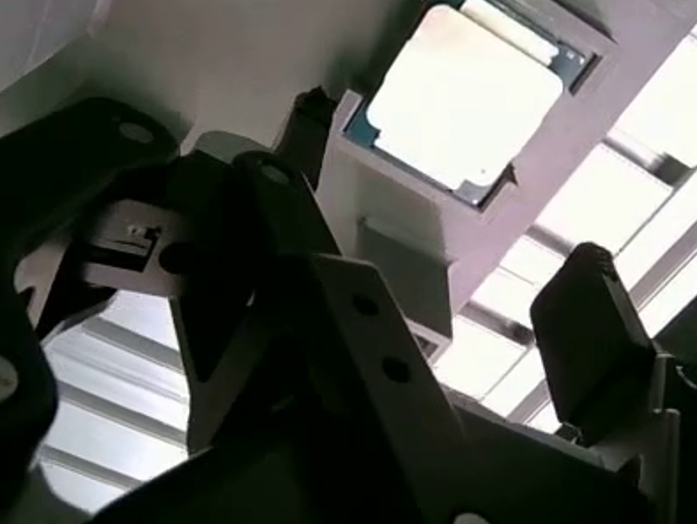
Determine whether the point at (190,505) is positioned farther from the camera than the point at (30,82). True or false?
false
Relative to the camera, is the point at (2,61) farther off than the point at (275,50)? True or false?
false
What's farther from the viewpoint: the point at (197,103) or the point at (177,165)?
the point at (197,103)
